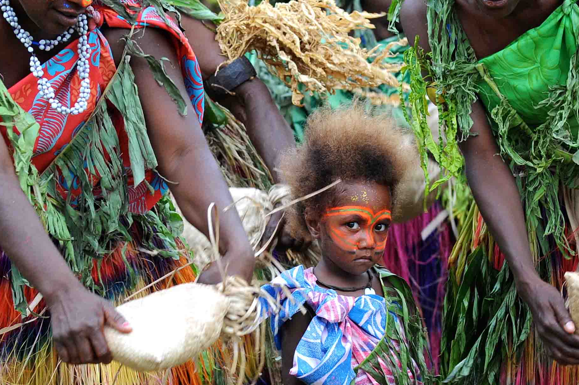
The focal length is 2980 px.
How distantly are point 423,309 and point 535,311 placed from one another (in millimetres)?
2479

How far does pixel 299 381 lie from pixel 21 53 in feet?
3.87

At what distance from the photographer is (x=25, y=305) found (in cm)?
679

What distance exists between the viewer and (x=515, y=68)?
24.2 feet

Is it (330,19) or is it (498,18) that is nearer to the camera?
(498,18)

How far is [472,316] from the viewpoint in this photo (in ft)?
26.5

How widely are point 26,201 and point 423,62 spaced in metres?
1.65

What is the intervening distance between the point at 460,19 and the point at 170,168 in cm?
92

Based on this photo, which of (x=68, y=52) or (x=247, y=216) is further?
(x=247, y=216)

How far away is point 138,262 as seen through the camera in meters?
7.24

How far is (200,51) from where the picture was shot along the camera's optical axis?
27.9 feet

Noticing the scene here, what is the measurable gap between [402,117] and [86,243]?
7.11ft

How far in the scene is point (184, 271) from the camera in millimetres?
7541

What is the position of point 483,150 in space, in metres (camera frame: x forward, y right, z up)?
(7.52, 0.49, 0.11)

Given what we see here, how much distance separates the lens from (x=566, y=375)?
7565 millimetres

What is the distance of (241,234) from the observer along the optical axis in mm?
6817

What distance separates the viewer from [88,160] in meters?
6.93

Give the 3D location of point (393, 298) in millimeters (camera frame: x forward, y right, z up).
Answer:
(7744, 271, -276)

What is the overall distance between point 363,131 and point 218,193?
0.75 metres

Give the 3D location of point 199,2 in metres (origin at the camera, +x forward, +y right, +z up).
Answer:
(8.69, -0.26, 0.55)
